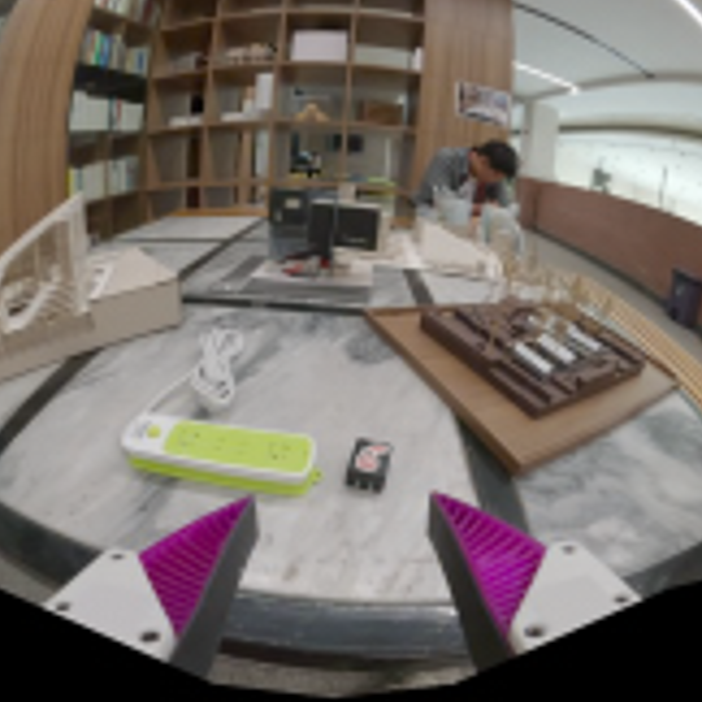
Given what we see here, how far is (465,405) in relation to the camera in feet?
1.500

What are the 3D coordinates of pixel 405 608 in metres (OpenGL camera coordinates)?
(0.044, -0.196, -0.238)

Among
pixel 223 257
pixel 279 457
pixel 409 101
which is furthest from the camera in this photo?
pixel 409 101

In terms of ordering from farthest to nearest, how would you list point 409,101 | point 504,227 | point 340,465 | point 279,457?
point 409,101
point 504,227
point 340,465
point 279,457

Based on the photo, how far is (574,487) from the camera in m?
0.355

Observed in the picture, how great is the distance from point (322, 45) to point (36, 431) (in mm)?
3156

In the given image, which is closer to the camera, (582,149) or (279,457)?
(279,457)

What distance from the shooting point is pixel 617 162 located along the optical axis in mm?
4933

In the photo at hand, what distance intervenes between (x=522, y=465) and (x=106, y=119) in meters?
2.930

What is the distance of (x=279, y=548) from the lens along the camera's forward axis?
0.919 ft

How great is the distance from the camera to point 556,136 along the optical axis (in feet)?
18.593

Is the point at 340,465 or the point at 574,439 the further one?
the point at 574,439

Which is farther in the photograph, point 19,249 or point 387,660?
point 19,249

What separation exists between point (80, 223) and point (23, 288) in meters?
0.165

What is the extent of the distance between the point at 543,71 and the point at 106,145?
6510 millimetres

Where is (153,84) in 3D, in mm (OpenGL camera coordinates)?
(-1614, 2247, -2230)

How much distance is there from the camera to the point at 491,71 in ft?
7.236

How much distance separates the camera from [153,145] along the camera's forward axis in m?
2.577

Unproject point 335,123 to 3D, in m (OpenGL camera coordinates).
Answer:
(-0.096, 1.704, -2.473)

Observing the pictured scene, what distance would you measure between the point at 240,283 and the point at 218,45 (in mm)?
2844

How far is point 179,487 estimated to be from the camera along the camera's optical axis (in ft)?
1.056

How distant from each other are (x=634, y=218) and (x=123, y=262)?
6.464 metres

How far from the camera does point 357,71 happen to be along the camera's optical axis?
2.414m
